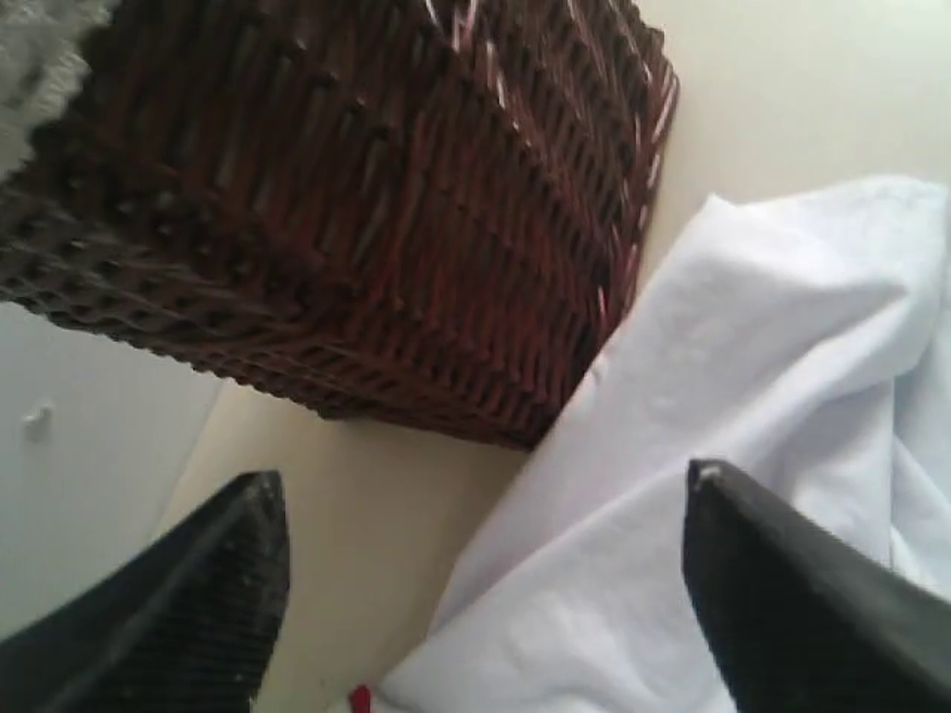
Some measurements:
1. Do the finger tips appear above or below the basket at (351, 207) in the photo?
below
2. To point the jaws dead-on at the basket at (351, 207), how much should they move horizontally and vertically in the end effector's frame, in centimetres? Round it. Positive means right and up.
-4, 2
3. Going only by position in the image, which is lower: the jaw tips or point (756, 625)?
point (756, 625)
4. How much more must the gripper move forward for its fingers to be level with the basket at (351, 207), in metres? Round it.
0.15
